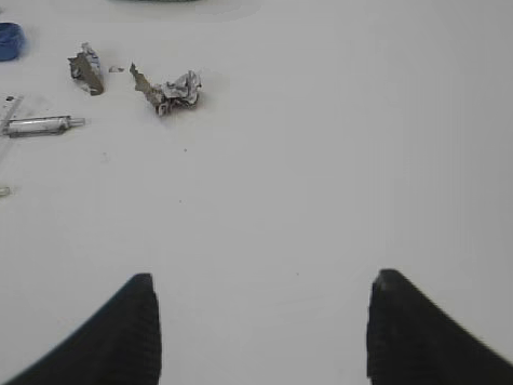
Relative to the gripper, how far over to the left or right is the grey pen at <50, 124>, in millimetres? Return JSON. Positive means right.
Answer: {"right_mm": -169}
How far back from the lens is the paper scrap at <85, 65>, in millimetres? Return JSON.
Answer: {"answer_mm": 469}
Along the gripper's axis, how far is the grey pen at <50, 124> ahead of the jaws, in millimetres? Return JSON.
Answer: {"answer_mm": 324}
right of the claw: the paper scrap at <85, 65>? Return JSON.
Answer: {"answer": false}
